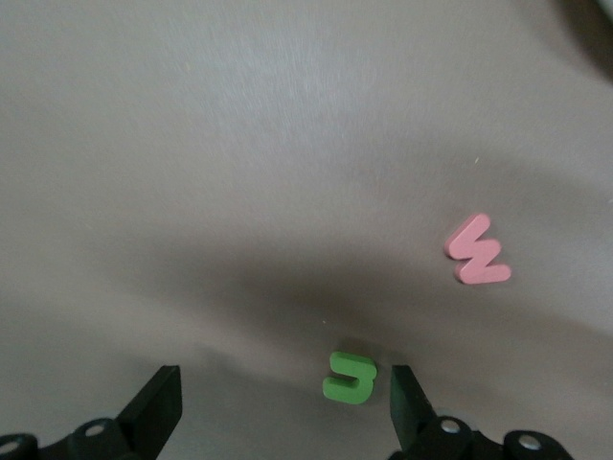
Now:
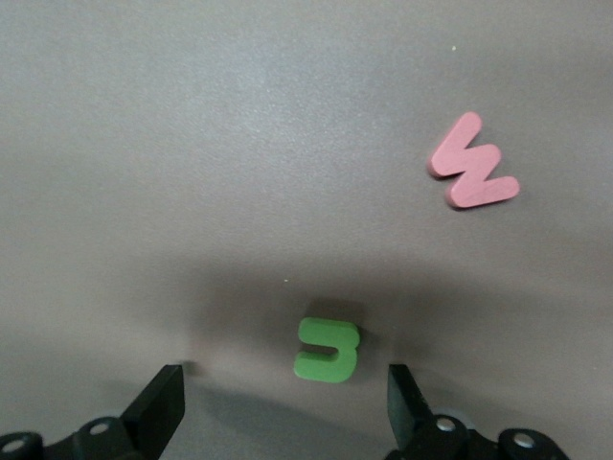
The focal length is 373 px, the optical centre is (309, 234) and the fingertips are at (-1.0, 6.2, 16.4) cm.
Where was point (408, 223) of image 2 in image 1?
[423, 288]
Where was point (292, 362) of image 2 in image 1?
[321, 384]
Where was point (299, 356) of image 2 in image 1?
[327, 380]
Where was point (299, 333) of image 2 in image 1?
[330, 364]
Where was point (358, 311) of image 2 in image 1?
[376, 350]
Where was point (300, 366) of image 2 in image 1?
[327, 389]
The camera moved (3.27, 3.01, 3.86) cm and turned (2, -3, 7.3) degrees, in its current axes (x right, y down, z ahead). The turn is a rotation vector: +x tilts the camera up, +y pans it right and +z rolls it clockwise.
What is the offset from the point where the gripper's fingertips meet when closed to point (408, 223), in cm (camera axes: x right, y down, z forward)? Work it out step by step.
In image 1: (423, 288)
Lens distortion: small
With the camera's turn undone = (423, 288) rotated by (-2, 3, -7.3) degrees = (452, 286)
Parallax in y = 286 − 223 = 63 px
Pixels from centre = 286 − 234 = 52 px
Depth = (focal length × move down − pixels from centre × move ahead) / parallax = (373 × 3.01 − 52 × 3.86) / 63 = (1122.73 − 200.72) / 63 = 922.01 / 63 = 14.6 cm
Right of the camera = (x − centre x) × depth / focal length = (408 − 309) × 14.6 / 373 = 3.9 cm
Down from the camera = (y − centre y) × depth / focal length = (223 − 234) × 14.6 / 373 = -0.4 cm
From the fingertips = (right, down, depth) − fingertips = (3.9, -0.4, 14.6) − (-1.0, 6.2, 16.4) = (4.9, -6.6, -1.8) cm
Is that point where the fingertips would close? no
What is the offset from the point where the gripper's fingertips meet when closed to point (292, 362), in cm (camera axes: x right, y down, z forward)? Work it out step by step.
In image 1: (321, 384)
Lens distortion: small
With the camera's turn undone = (321, 384) rotated by (-2, 3, -7.3) degrees = (361, 396)
Parallax in x = 361 − 292 = 69 px
Pixels from centre = 361 − 309 = 52 px
Depth = (focal length × move right − pixels from centre × move ahead) / parallax = (373 × 3.27 − 52 × 3.86) / 69 = (1219.71 − 200.72) / 69 = 1018.99 / 69 = 14.8 cm
Right of the camera = (x − centre x) × depth / focal length = (292 − 309) × 14.8 / 373 = -0.7 cm
Down from the camera = (y − centre y) × depth / focal length = (362 − 234) × 14.8 / 373 = 5.1 cm
From the fingertips = (right, down, depth) − fingertips = (-0.7, 5.1, 14.8) − (-1.0, 6.2, 16.4) = (0.3, -1.1, -1.6) cm
Is that point where the fingertips would close? maybe
